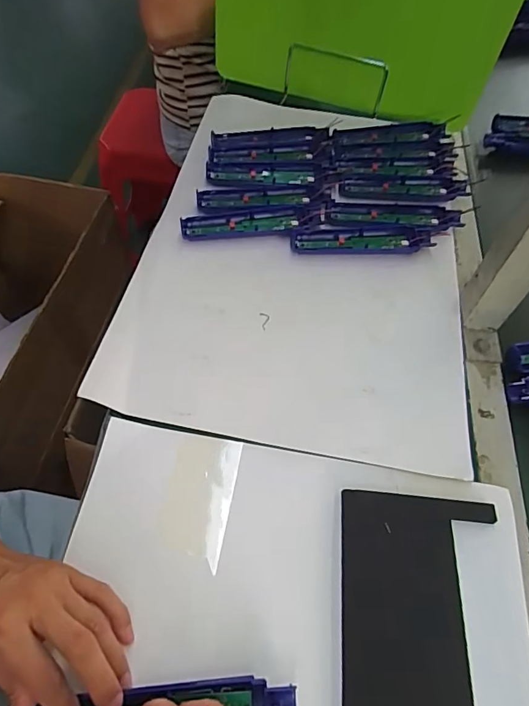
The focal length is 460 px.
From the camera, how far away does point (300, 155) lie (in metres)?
0.66

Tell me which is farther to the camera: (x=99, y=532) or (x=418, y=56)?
(x=418, y=56)

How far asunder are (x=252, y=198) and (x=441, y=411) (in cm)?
34.9

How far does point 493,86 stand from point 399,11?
0.28 meters

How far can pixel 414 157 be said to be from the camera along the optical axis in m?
0.69

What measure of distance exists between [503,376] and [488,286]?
10.0cm

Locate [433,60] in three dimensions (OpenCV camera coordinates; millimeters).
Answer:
(384, -661, 1093)

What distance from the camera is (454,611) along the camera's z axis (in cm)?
36.6

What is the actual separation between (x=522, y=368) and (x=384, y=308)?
16.0 centimetres

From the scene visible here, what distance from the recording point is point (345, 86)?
766mm

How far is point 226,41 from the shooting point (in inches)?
40.26

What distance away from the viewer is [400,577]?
1.243 ft

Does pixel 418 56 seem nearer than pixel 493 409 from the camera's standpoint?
No

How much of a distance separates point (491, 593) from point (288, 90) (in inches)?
30.15

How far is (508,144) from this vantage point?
761 millimetres

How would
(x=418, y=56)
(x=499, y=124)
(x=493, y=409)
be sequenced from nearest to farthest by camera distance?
(x=493, y=409) → (x=499, y=124) → (x=418, y=56)

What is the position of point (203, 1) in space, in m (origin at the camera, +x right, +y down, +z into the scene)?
(-0.105, -0.605, 0.828)

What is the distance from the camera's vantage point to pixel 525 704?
12.98 inches

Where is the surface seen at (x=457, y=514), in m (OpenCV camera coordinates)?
(0.168, 0.140, 0.401)

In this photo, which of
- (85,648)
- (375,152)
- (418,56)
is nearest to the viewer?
(85,648)

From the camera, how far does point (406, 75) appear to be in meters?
1.16

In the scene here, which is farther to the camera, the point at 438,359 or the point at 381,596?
the point at 438,359

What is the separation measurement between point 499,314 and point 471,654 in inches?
12.78
